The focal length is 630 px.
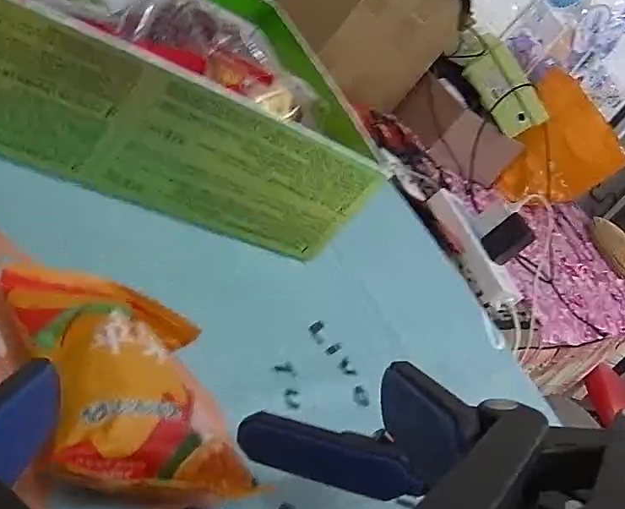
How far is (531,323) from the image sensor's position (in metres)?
0.868

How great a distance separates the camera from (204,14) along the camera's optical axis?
0.303m

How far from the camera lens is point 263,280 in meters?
0.305

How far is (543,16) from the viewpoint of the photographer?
136.9 cm

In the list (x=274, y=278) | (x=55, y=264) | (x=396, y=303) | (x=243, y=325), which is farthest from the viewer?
(x=396, y=303)

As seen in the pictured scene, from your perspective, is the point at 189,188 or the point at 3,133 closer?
the point at 3,133

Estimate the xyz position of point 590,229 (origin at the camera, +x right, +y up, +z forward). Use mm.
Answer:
(910, 71, 1910)

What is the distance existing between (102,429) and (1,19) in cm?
14.5

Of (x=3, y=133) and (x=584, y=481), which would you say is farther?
(x=3, y=133)

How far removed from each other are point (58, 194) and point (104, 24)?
11.9 cm

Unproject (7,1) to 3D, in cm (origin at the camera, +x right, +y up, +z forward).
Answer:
(-10.3, 8.7, 18.5)

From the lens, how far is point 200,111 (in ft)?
0.815

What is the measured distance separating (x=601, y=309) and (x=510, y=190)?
33.6cm

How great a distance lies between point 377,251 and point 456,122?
2.281ft

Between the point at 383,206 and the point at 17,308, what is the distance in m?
0.358

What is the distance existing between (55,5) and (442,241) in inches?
23.54

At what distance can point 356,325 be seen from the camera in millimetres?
336

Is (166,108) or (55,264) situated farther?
(166,108)

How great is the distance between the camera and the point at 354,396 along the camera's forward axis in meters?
0.289

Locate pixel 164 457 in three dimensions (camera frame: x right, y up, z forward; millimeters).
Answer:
(-37, -53, 155)

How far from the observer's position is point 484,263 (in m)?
0.801

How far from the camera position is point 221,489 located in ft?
0.570

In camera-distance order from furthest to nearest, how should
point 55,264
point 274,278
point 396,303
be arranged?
1. point 396,303
2. point 274,278
3. point 55,264
